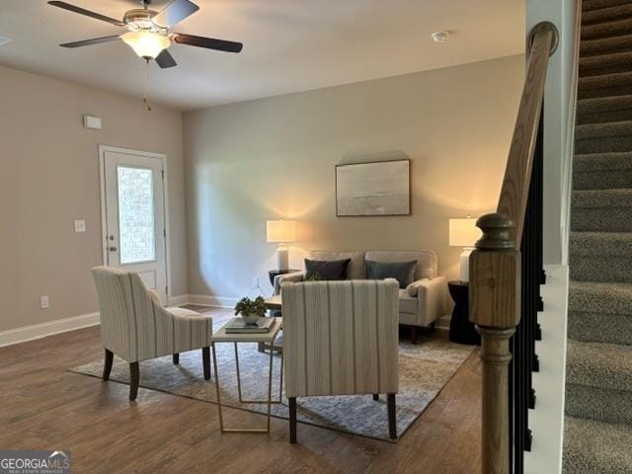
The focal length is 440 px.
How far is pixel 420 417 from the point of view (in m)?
2.72

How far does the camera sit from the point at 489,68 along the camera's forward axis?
179 inches

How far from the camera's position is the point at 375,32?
378 centimetres

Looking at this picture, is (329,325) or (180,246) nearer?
(329,325)

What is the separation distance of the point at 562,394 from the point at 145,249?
558 centimetres

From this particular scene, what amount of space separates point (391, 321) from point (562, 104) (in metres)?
1.33

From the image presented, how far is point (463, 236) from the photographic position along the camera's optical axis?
4309 mm

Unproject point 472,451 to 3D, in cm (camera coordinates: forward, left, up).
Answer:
(230, -81, -111)

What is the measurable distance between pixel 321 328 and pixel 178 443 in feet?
3.39

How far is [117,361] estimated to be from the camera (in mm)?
3908

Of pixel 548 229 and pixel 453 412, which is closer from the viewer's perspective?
pixel 548 229

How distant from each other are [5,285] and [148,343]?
8.17 ft

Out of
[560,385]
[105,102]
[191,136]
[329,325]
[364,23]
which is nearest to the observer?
[560,385]

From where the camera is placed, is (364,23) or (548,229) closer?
(548,229)

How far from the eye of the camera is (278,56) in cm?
434

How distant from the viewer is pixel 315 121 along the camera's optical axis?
5574 millimetres

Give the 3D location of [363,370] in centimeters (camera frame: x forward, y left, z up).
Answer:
(247, -27, -74)

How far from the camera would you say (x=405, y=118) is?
502 centimetres

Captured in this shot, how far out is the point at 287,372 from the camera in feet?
8.00

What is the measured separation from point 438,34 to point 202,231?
13.7ft

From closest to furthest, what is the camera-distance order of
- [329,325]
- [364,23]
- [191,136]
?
[329,325], [364,23], [191,136]

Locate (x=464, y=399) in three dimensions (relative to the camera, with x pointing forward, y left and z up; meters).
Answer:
(2.97, -0.99, -1.08)

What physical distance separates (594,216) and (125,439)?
273cm
